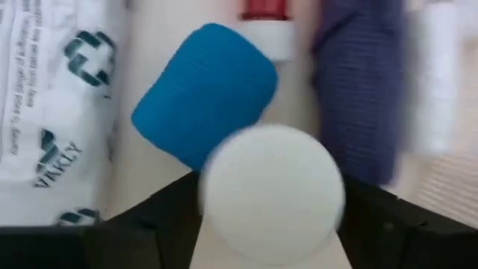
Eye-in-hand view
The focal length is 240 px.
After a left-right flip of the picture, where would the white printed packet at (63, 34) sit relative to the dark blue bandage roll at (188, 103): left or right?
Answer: right
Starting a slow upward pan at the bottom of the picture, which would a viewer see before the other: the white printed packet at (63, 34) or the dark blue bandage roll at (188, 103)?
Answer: the dark blue bandage roll
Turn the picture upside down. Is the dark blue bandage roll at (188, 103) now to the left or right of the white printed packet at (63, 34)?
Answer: left
